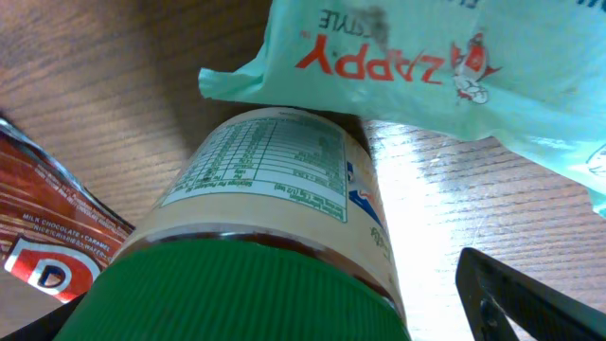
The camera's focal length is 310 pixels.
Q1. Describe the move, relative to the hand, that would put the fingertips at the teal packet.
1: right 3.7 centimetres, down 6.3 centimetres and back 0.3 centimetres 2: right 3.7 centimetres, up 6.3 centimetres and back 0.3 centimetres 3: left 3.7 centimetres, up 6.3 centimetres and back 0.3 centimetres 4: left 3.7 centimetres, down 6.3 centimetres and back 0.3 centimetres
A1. 2

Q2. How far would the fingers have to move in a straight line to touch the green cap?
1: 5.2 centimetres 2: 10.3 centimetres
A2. 1

